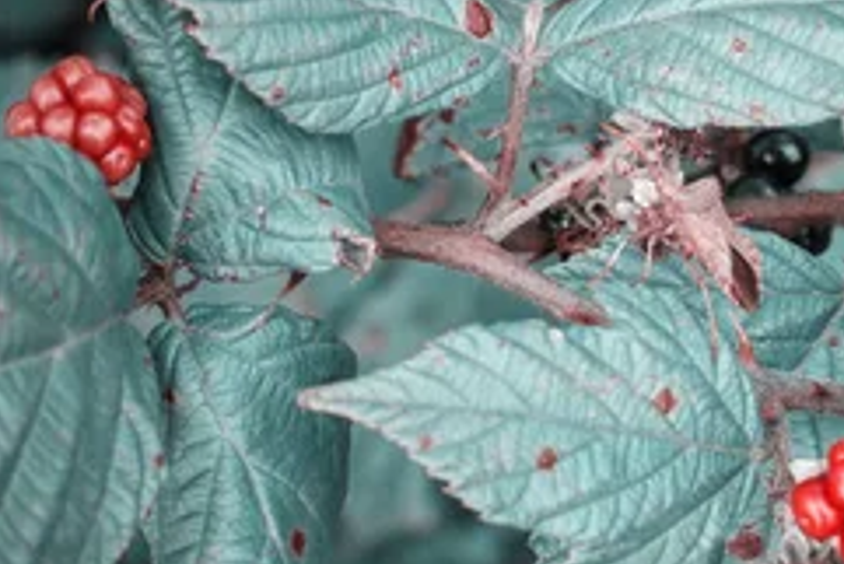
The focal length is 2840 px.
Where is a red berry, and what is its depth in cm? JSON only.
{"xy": [85, 117], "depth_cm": 25.2}
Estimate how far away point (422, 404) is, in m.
0.239
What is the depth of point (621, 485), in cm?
24.6
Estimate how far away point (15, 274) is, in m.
0.234
